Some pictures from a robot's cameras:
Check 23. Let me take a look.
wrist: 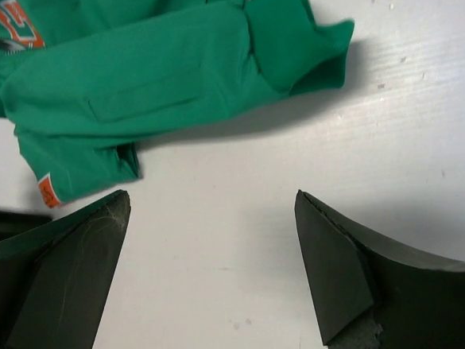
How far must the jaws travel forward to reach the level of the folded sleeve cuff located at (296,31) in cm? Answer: 11.0 centimetres.
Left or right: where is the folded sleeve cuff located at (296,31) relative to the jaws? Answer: Right.
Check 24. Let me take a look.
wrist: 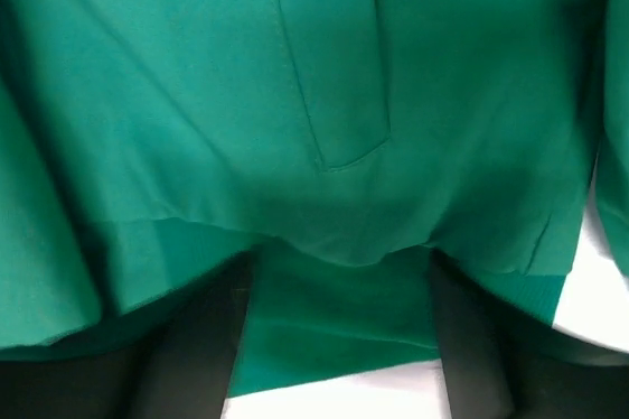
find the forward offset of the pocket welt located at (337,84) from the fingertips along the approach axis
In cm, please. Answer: 3.2 centimetres.
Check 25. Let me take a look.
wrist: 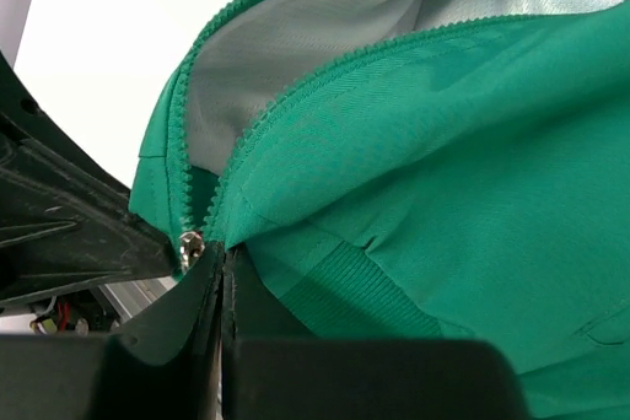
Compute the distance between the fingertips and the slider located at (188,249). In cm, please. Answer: 1.2 centimetres.
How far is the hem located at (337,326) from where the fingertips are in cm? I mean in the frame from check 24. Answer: 2.9 centimetres.
